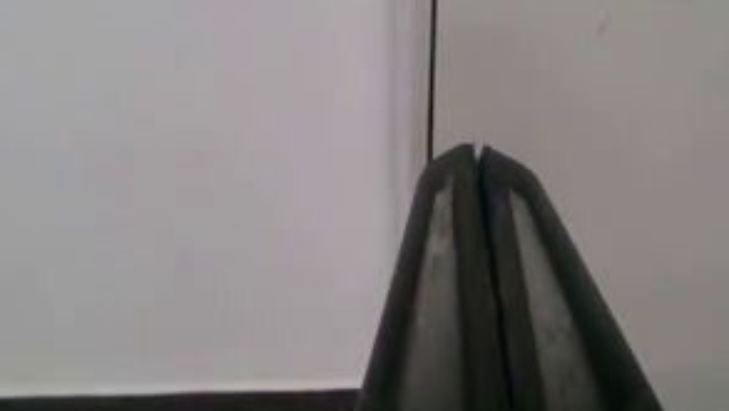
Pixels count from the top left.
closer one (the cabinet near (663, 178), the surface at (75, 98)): The cabinet near (663, 178)
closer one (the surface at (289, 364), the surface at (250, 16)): The surface at (250, 16)
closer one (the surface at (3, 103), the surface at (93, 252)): The surface at (3, 103)
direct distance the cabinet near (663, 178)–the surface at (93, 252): 63.5 centimeters
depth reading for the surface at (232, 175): 83.4 centimeters
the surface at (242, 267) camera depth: 91.6 centimeters
